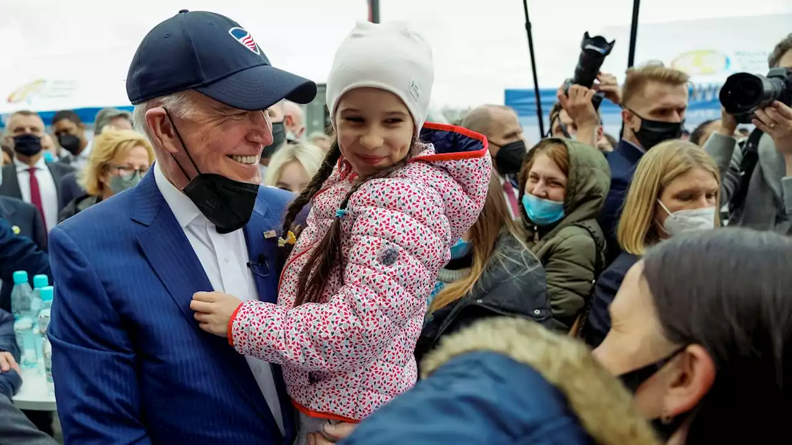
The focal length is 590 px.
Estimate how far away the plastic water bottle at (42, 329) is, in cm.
252.9
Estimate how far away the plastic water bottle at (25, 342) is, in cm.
255.3
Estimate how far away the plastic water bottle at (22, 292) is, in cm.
284.8
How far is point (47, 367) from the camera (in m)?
2.359
